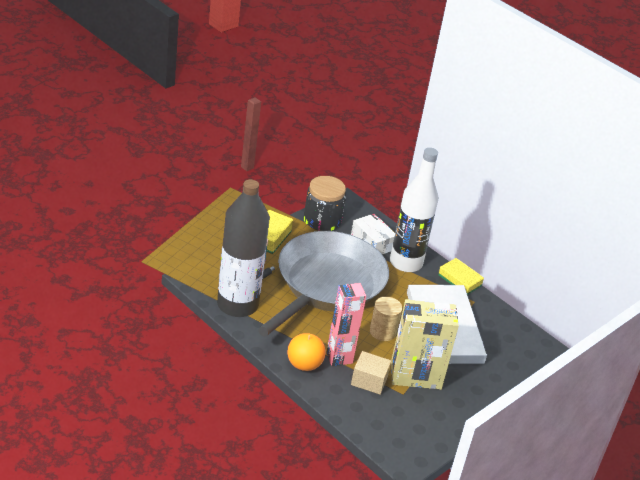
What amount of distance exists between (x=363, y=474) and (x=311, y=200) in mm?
1009

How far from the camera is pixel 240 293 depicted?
7.924ft

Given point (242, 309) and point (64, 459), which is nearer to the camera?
point (242, 309)

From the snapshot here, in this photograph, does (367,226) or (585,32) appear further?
(585,32)

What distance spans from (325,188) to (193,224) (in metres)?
0.31

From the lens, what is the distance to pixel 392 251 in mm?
2642

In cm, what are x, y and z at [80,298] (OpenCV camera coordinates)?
(-75.5, 18.4, 374.1)

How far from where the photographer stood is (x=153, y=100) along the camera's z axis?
15.305 ft

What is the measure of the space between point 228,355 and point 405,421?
4.626 feet

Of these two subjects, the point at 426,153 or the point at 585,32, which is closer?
the point at 426,153

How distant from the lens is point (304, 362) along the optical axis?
2.32 m

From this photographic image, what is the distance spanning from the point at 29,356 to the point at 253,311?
4.243 ft

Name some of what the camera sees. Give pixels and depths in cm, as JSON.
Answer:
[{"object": "box", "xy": [374, 232], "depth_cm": 266.2}, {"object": "sponge", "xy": [461, 275], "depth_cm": 261.5}]

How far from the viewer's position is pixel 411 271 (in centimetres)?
264.0

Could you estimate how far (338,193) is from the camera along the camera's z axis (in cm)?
266.2

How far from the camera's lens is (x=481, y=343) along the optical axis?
245.1 centimetres

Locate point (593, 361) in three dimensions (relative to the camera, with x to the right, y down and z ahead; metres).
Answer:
(0.503, 0.224, 2.183)

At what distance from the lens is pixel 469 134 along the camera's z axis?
9.352 feet
